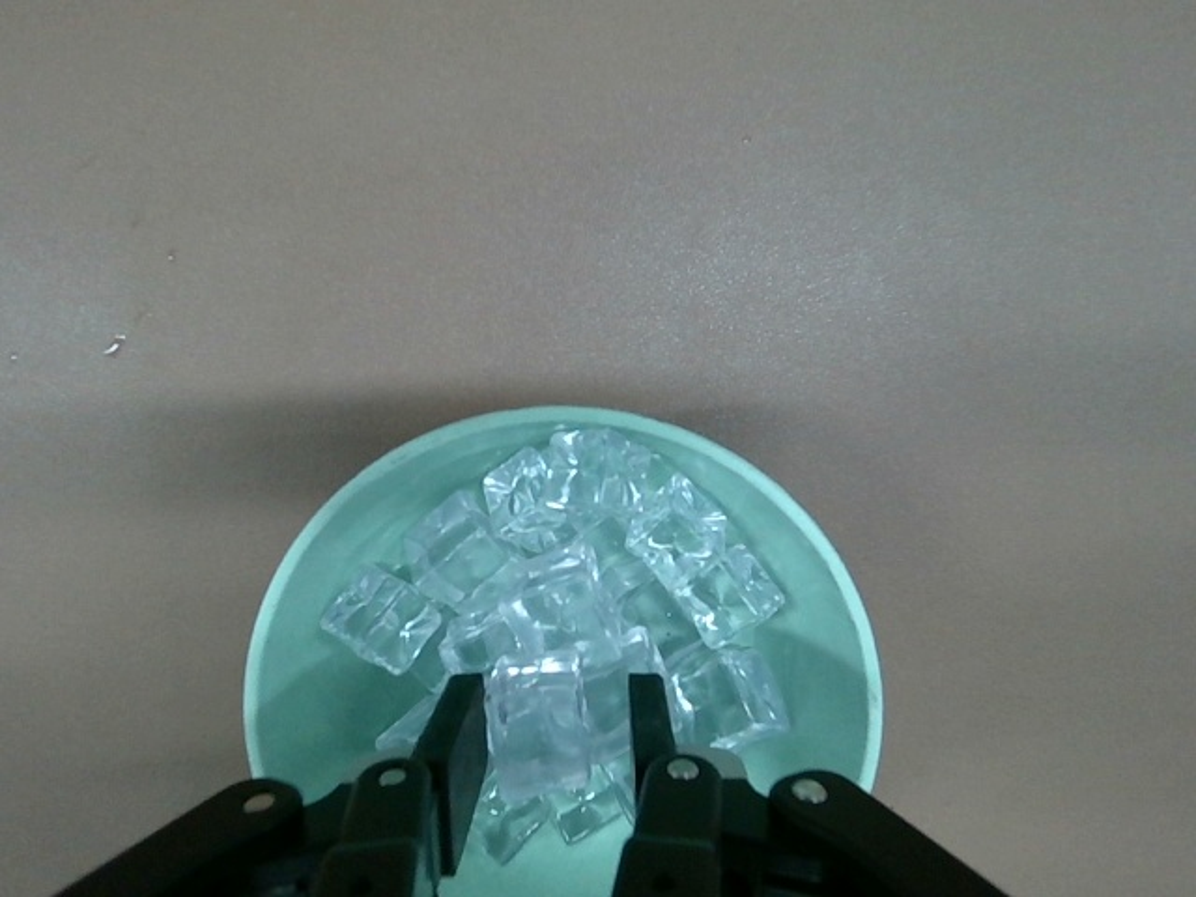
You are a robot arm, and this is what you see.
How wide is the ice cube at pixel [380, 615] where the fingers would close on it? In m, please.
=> 0.022
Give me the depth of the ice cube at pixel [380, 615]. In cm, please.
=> 17.0
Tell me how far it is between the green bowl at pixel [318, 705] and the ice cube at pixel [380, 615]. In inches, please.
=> 1.0
